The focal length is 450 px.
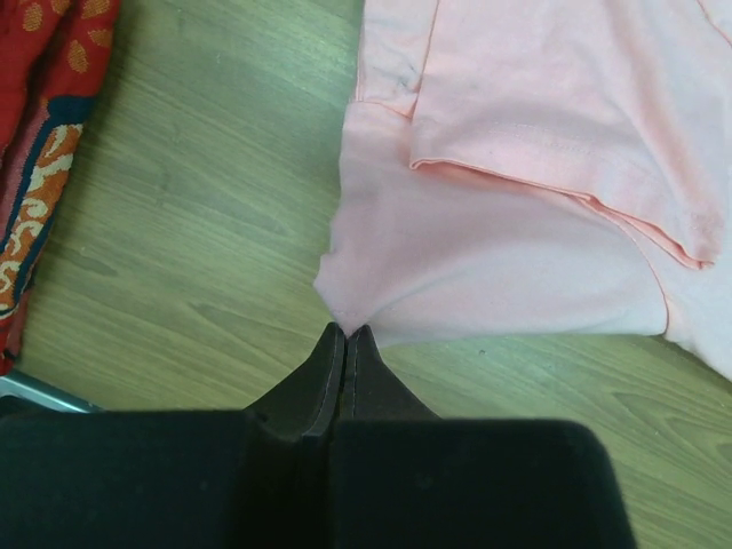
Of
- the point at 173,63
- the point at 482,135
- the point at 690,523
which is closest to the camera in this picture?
the point at 482,135

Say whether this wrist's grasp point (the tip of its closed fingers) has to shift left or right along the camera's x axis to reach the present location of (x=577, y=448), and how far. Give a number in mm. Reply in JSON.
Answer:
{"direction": "right", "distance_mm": 21}

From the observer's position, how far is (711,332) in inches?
10.53

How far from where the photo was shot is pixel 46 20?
8.24 inches

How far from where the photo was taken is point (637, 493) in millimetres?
331

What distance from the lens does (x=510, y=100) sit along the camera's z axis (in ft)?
0.77

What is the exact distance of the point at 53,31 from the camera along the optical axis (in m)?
0.21

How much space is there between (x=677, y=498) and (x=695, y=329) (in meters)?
0.15

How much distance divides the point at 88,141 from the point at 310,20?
0.15m

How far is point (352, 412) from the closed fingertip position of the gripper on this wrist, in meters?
0.07

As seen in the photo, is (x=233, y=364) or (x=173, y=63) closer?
(x=173, y=63)

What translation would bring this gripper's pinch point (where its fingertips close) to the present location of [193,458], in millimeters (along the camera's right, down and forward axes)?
(-6, -6, -117)

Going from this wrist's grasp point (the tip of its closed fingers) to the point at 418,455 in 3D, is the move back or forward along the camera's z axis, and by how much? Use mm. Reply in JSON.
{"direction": "back", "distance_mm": 117}

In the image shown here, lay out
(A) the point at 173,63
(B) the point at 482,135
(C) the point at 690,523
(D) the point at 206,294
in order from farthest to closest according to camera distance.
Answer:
(C) the point at 690,523 → (D) the point at 206,294 → (A) the point at 173,63 → (B) the point at 482,135

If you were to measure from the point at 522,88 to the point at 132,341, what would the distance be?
0.29 m

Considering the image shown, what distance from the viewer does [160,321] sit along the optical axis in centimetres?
29.8

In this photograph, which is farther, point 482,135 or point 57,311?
point 57,311

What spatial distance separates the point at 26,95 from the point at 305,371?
233mm

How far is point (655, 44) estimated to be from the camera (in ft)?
0.74

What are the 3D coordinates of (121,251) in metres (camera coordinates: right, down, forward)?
(-0.158, -0.019, 0.284)

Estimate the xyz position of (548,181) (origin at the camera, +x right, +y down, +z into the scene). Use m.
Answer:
(0.088, -0.049, 0.220)

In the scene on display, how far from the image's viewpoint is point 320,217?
27.6 centimetres

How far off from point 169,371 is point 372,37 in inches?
9.75

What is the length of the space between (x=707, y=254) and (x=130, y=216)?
0.34 m

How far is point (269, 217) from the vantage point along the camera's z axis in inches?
10.88

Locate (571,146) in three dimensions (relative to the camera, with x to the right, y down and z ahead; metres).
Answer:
(0.100, -0.066, 0.220)
